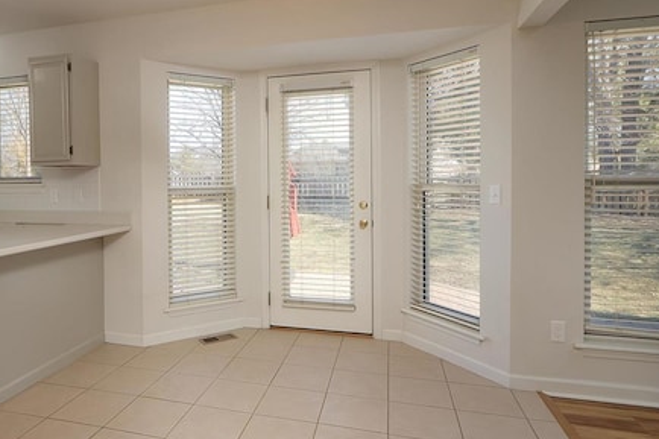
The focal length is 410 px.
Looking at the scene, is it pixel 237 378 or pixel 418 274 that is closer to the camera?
pixel 237 378

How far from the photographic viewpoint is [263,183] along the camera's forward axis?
11.3 ft

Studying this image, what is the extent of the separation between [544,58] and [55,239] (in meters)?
3.16

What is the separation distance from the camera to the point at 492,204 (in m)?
2.80

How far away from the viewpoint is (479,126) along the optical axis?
2.86 metres

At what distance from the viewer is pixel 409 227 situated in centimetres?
332

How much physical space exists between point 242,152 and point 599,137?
2.43m

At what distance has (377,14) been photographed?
106 inches

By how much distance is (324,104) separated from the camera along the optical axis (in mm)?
3338

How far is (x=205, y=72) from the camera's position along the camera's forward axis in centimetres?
318

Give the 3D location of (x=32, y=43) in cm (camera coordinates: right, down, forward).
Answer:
(-249, -148, 301)

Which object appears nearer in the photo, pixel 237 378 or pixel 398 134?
pixel 237 378

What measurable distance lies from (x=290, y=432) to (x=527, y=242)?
69.6 inches

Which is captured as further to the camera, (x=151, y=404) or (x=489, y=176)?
(x=489, y=176)

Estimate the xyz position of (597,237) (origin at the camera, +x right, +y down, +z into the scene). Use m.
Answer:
(1.57, 0.09, 2.74)

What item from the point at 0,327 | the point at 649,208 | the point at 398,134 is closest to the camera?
the point at 0,327

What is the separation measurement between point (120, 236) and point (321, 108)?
1916 millimetres

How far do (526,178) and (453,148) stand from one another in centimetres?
54

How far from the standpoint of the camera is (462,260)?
10.1ft

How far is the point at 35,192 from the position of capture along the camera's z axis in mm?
3126

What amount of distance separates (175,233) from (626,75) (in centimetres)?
316

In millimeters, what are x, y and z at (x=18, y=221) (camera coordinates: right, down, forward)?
(-2663, 19, 3157)

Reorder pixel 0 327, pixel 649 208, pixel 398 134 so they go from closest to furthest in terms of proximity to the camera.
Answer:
pixel 0 327 → pixel 649 208 → pixel 398 134
